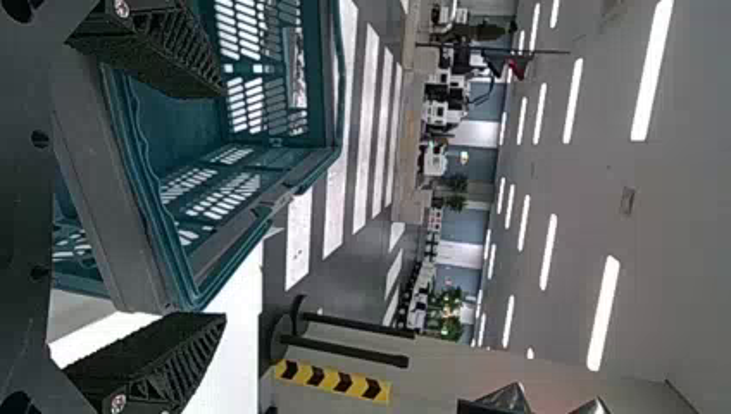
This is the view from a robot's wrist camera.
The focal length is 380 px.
Check whether the distance from the camera to point <449, 264> is below 30 meters. Yes or no?
Yes.
Work out how far point <666, 278> is from the camera's viewpoint.
Point <666, 278> sits about 2.82 meters away.
Which of point <619, 383> and point <433, 114> is at the front, depth-wise?
Point <619, 383>.
Quick one: depth of point <269, 159>?
Roughly 0.42 meters.
